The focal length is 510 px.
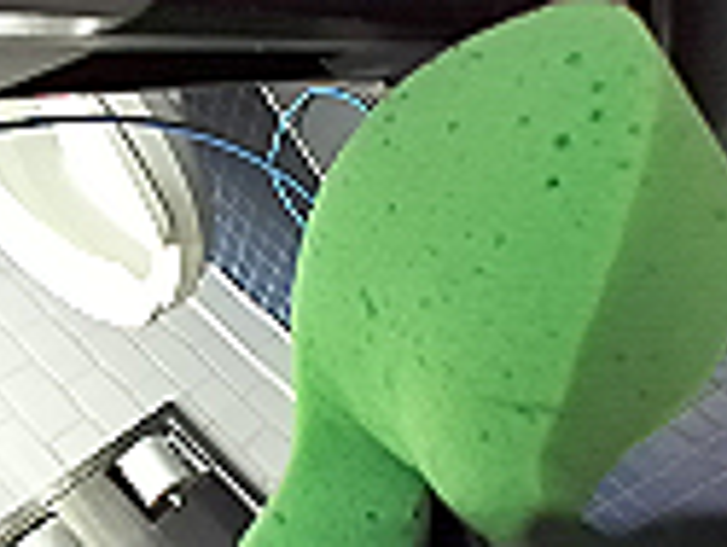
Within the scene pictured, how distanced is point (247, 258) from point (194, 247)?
1.674ft

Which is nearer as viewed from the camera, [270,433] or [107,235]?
[107,235]

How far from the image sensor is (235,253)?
1.141 meters

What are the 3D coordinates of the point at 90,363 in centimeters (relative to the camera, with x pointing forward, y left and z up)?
(103.6, 54.4, -18.0)

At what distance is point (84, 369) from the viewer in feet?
3.358

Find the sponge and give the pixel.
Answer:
(526, 293)

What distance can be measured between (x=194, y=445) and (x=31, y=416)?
0.963 ft

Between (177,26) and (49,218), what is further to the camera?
(49,218)

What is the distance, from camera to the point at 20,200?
745 millimetres

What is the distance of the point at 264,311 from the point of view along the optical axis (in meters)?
1.194

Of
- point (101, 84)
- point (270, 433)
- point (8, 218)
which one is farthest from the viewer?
point (270, 433)

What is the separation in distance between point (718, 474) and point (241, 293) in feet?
3.224

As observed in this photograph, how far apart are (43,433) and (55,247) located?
0.400 m

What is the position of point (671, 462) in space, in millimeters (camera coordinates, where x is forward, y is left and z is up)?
(750, -472, -290)

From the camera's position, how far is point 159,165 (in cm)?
55.6

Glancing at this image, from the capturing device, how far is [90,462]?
908 mm

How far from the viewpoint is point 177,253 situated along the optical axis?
1.994 ft

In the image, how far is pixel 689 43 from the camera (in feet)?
1.045
